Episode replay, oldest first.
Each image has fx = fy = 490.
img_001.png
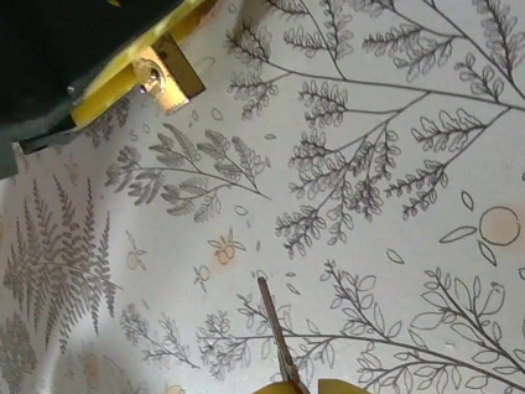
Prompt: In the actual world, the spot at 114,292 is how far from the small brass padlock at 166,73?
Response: Roughly 0.118 m.

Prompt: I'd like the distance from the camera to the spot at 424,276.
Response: I'd say 0.116 m.

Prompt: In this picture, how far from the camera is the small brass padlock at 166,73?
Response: Close to 0.153 m.

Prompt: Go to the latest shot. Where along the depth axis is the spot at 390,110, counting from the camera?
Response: Looks like 0.126 m.

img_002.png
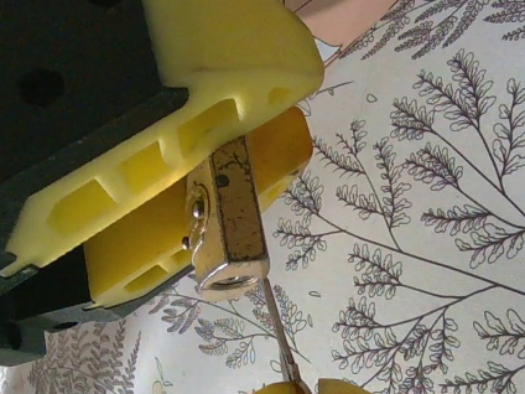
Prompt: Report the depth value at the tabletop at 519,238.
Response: Close to 0.101 m.

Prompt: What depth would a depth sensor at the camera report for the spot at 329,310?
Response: Roughly 0.138 m from the viewpoint.

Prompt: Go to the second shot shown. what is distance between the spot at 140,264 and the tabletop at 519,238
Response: Roughly 0.083 m.

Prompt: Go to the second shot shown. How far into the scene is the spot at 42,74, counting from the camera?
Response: Roughly 0.069 m.

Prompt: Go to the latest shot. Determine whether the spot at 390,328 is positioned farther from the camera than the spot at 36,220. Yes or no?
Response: yes

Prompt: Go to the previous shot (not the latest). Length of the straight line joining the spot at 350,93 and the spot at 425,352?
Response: 0.072 m

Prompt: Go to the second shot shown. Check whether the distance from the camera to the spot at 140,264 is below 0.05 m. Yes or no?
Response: no

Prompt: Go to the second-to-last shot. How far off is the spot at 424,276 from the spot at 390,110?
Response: approx 0.044 m

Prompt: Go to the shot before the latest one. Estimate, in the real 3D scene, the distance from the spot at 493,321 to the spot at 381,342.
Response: Around 0.031 m.

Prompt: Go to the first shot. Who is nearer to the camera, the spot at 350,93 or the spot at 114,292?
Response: Looks like the spot at 350,93.

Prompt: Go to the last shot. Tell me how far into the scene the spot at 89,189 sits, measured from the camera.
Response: Close to 0.078 m.

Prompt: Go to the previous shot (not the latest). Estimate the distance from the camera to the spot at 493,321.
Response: About 0.104 m from the camera.

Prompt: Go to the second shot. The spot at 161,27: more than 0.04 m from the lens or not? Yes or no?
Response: yes

